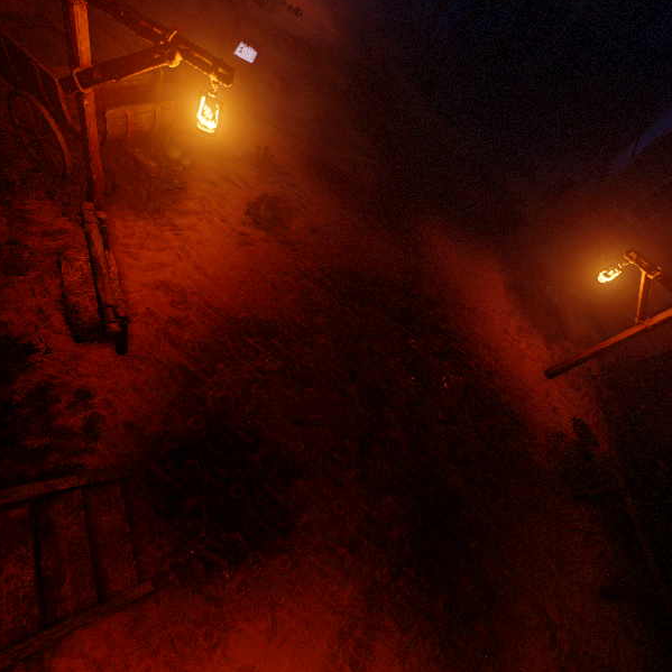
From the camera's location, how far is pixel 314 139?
964cm

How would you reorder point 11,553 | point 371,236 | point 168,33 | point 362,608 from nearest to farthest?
point 11,553 → point 168,33 → point 362,608 → point 371,236

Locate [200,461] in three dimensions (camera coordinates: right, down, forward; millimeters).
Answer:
(-1685, 1556, 4433)

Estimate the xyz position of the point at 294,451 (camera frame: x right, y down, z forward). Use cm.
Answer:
(-58, 162, 502)

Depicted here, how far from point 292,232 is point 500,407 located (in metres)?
5.56

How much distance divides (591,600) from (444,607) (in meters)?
3.00

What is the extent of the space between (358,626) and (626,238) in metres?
14.2

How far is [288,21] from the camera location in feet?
43.1

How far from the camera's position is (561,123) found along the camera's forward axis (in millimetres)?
15372

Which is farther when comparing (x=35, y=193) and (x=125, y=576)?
(x=35, y=193)

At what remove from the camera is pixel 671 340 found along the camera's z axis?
968 cm

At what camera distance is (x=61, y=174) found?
17.7 ft

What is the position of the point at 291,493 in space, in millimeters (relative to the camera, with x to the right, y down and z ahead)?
(-593, 2062, 4717)

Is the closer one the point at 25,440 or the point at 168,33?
the point at 168,33

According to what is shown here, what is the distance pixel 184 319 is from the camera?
5.30 metres

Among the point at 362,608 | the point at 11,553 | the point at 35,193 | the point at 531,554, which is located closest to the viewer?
the point at 11,553

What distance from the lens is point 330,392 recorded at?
5777 millimetres

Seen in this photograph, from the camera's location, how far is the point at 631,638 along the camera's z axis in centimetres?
588

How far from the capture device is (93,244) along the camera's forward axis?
169 inches

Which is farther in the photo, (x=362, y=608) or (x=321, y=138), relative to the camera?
(x=321, y=138)

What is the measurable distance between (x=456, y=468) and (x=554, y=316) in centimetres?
665

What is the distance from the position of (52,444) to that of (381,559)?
418 cm

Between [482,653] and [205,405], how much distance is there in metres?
4.89
